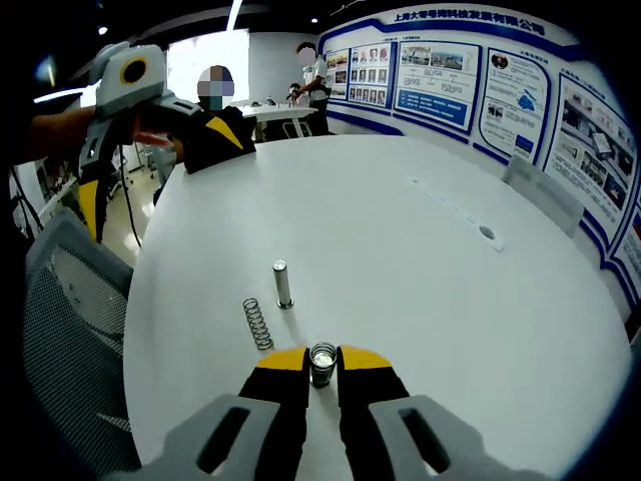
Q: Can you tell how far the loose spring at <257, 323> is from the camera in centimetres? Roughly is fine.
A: 18 centimeters
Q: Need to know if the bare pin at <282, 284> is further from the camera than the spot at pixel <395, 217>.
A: no
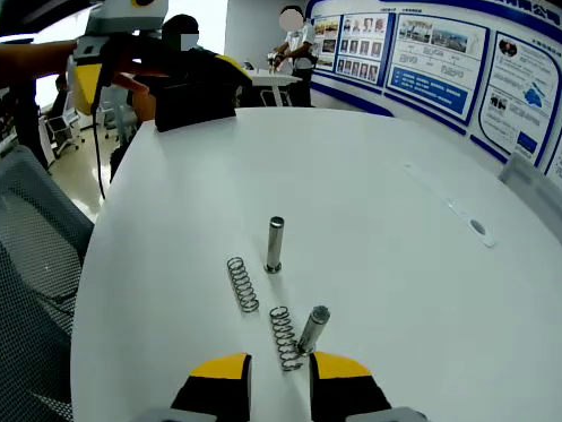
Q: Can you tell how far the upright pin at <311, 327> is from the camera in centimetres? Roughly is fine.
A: 13 centimeters
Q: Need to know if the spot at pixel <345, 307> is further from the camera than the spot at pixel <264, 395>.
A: yes
